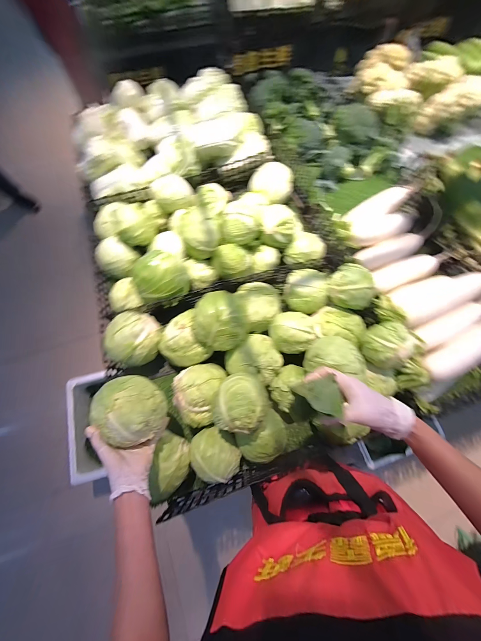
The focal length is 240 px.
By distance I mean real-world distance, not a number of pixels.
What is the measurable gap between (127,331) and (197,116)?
3.084 ft

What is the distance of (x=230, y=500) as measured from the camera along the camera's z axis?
1.338m

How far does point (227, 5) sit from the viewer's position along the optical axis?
141.3 centimetres

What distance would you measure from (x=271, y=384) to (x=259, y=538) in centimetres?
31.5

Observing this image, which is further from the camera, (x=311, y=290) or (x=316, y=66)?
(x=316, y=66)

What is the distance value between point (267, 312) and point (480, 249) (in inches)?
27.25

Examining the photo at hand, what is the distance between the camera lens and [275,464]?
59.6 cm

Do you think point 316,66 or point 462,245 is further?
point 316,66

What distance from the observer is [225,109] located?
966 mm

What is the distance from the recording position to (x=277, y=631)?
0.205 meters

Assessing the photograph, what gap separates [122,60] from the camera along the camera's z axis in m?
1.350

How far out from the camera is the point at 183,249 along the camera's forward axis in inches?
29.74

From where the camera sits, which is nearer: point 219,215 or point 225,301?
point 225,301

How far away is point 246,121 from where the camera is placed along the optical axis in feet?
2.954

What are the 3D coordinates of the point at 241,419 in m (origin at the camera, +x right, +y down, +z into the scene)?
(0.003, 0.195, 0.473)

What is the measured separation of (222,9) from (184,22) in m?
0.249

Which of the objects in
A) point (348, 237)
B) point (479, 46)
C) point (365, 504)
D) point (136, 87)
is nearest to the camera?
point (365, 504)

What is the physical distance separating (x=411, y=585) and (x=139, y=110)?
135.4 centimetres

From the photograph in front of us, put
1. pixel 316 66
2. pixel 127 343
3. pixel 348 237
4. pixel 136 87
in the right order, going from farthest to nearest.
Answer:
pixel 316 66 > pixel 136 87 > pixel 348 237 > pixel 127 343

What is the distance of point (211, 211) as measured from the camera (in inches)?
28.23

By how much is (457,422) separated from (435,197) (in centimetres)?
153.3

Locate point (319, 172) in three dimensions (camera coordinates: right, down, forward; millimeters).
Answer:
(272, -509, 825)

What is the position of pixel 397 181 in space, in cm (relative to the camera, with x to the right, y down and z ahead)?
(56.3, -49.9, 86.1)
